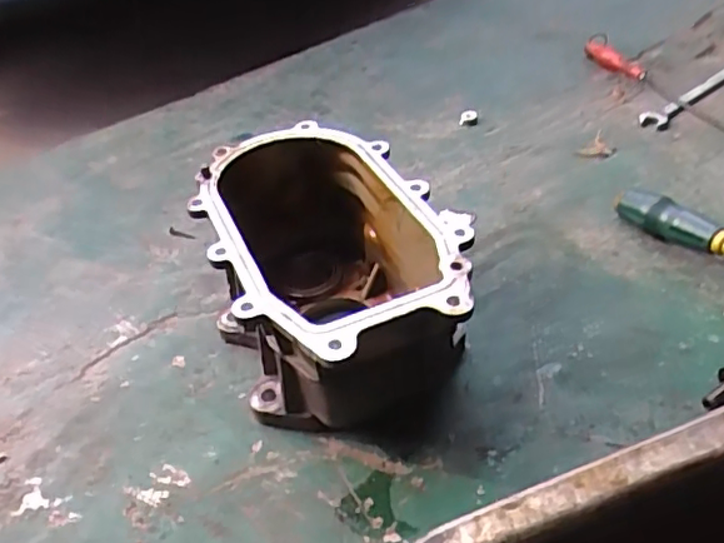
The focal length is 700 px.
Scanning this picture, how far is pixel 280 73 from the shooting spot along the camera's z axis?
1002 mm

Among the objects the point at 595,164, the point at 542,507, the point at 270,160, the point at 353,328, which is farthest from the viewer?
the point at 595,164

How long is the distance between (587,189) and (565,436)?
0.314 m

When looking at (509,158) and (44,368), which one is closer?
(44,368)

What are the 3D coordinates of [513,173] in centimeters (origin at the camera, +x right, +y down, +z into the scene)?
(16.6, -10.8, 77.5)

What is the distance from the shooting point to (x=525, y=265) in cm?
65.0

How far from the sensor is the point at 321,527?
0.463 metres

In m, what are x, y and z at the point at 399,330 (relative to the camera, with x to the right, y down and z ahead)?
(0.024, 0.038, 0.450)

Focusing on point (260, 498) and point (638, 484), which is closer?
point (638, 484)

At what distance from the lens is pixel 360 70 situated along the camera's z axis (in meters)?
0.902

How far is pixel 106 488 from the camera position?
19.42 inches

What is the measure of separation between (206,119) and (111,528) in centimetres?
58.7

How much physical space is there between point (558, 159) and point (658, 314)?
0.258m

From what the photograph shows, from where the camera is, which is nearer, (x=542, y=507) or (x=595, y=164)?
(x=542, y=507)

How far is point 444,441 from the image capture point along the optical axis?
0.507 metres

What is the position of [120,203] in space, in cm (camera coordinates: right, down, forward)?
(-27.8, -7.9, 78.8)

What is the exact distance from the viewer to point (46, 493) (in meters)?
0.495

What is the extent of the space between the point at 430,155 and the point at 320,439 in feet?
1.334

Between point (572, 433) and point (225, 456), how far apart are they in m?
0.250

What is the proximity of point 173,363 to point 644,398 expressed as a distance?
0.375m

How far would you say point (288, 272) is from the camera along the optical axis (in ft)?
2.218

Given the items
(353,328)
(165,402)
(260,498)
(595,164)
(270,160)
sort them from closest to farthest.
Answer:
(353,328) → (260,498) → (165,402) → (270,160) → (595,164)

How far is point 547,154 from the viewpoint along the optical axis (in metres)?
0.793
